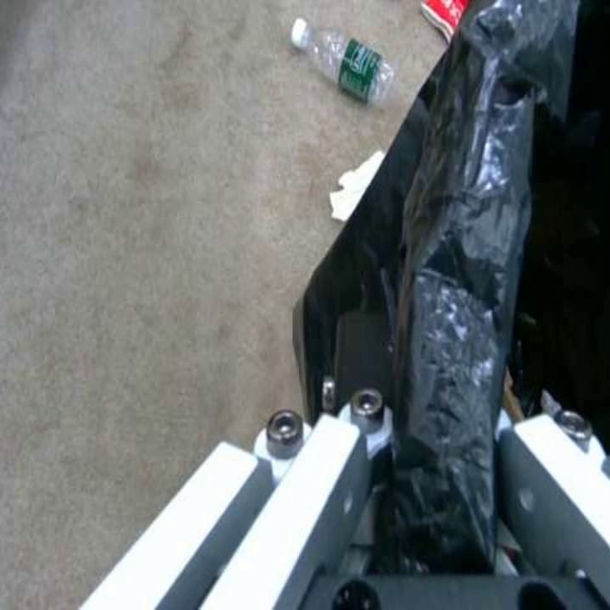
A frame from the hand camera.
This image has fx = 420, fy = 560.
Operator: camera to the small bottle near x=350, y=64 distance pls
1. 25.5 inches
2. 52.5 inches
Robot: 1
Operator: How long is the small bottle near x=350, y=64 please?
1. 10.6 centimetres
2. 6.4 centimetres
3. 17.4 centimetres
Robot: 3
